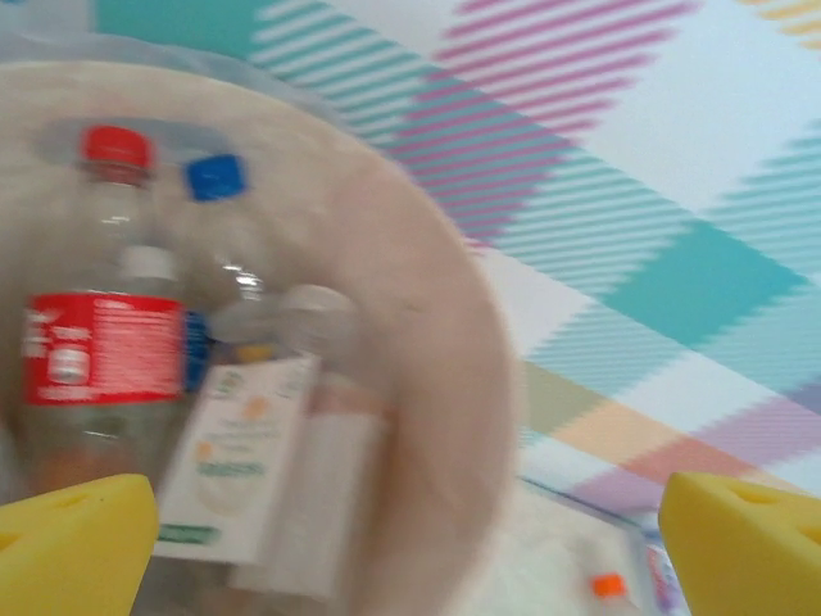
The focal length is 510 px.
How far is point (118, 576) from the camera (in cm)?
8.2
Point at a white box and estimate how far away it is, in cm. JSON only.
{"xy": [244, 449], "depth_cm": 20.9}
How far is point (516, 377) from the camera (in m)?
0.221
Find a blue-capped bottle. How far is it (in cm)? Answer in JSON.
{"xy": [216, 179], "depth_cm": 25.8}
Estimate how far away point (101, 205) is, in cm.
25.0
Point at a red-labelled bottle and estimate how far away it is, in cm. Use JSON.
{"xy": [103, 347], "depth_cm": 20.7}
